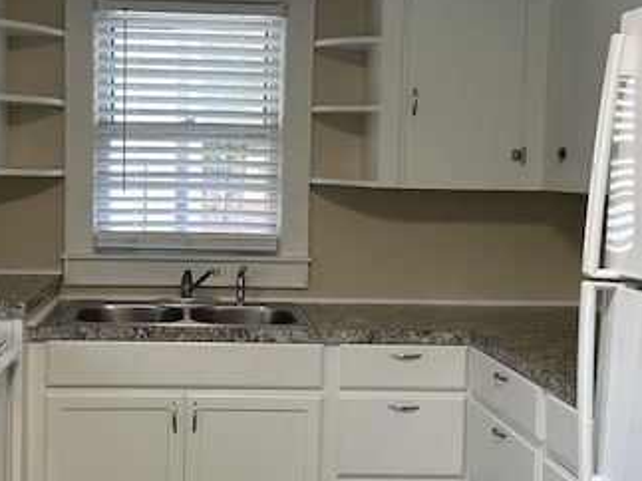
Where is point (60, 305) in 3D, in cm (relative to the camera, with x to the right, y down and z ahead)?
(-92, 23, 325)

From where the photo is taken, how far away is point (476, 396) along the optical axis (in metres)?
2.90

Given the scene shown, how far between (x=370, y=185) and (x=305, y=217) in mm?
334

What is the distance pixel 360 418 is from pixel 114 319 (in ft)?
3.20

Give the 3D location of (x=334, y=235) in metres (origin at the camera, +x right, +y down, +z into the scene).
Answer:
(0.05, -0.02, 3.52)

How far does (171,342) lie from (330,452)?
0.60m

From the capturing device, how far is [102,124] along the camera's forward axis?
10.9 ft

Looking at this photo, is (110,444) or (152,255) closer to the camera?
(110,444)

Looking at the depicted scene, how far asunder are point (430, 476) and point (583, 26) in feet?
4.80

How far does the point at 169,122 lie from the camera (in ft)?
11.0

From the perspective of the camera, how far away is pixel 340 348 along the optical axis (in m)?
2.92

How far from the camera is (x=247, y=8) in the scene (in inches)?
133

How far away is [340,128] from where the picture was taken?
349 cm

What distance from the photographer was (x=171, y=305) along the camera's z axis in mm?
3338

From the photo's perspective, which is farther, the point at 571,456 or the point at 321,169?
the point at 321,169

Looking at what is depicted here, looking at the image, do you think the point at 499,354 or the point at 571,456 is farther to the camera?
the point at 499,354

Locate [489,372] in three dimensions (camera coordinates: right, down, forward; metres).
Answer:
(0.49, 0.39, 2.78)

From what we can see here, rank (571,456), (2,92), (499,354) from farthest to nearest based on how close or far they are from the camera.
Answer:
(2,92) > (499,354) > (571,456)

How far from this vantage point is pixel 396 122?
10.5ft

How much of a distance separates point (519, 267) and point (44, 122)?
185cm

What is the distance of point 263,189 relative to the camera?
3448 mm

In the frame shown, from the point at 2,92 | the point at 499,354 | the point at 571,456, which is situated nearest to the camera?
the point at 571,456

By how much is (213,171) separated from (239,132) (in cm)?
17
